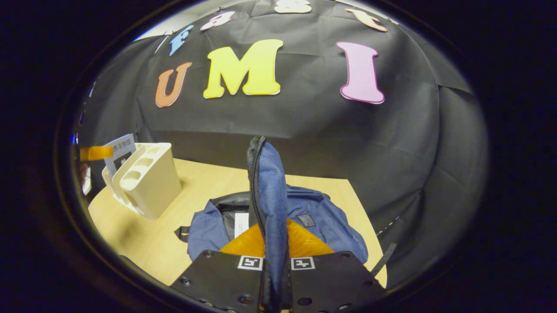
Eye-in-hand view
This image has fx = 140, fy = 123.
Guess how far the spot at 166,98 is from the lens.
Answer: 22 inches
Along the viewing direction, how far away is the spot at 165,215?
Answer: 12 inches
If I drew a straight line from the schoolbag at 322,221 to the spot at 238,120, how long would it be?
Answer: 19 inches
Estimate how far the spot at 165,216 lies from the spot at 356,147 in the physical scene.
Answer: 27 inches
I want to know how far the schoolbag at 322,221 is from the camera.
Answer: 11 inches
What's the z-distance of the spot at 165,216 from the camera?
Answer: 12 inches
